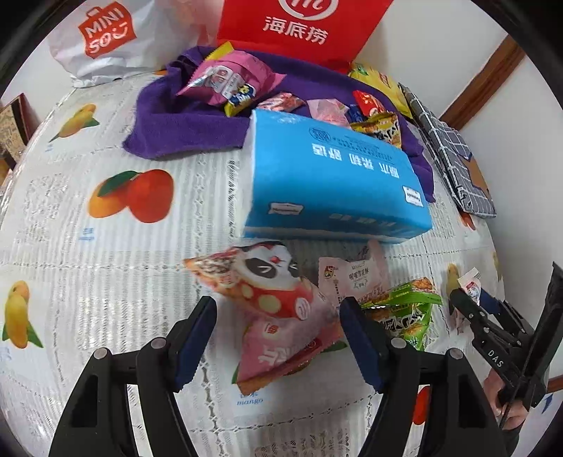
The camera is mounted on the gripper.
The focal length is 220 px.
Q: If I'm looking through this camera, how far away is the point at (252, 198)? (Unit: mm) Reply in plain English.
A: About 111 millimeters.
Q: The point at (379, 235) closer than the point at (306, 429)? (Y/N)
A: N
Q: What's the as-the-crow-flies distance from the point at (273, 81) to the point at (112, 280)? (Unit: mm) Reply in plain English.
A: Looks like 253 millimeters.
